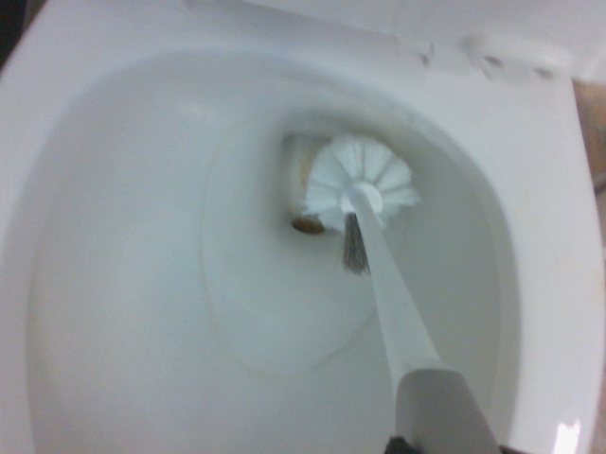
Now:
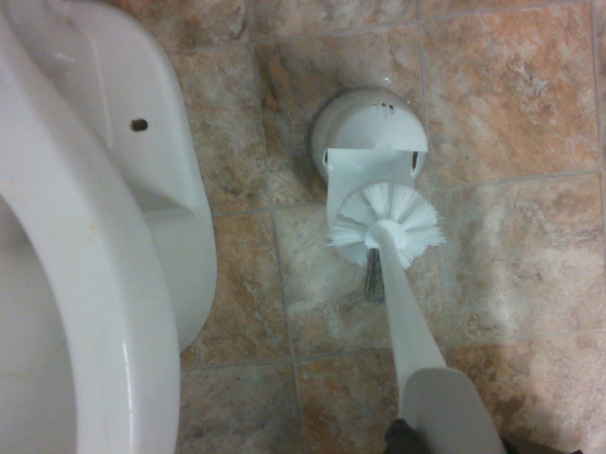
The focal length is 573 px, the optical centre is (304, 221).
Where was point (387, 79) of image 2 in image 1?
out of view
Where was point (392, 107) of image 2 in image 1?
out of view
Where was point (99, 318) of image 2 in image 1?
[571, 371]
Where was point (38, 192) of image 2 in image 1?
[553, 203]
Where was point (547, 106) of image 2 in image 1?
out of view
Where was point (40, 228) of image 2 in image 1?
[538, 244]
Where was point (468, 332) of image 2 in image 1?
out of view
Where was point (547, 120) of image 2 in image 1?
out of view
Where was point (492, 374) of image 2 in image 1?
out of view
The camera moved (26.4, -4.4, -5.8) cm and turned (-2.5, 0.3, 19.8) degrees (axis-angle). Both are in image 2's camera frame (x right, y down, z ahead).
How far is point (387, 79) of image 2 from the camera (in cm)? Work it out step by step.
In image 1: out of view, so can't triangulate
Depth by eye: about 68.3 cm
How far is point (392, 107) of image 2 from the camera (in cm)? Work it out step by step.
In image 1: out of view, so can't triangulate
Depth by eye: about 52.5 cm
